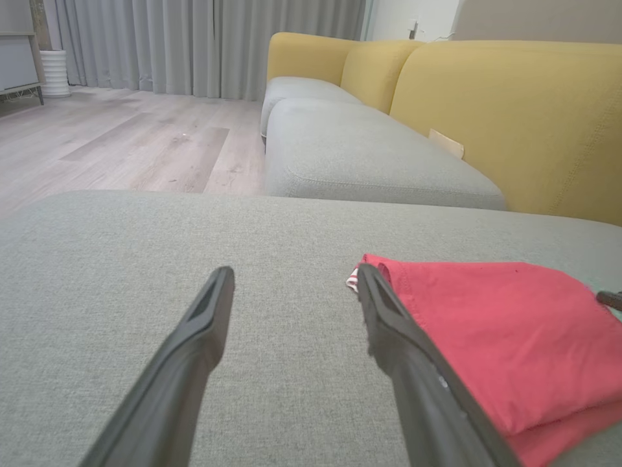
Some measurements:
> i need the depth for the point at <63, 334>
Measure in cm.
21.4
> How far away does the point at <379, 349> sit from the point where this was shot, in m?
0.083
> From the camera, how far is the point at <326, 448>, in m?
0.179
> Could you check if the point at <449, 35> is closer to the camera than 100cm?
No
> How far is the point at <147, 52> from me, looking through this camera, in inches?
126.2
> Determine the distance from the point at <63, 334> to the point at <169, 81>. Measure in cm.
382.0
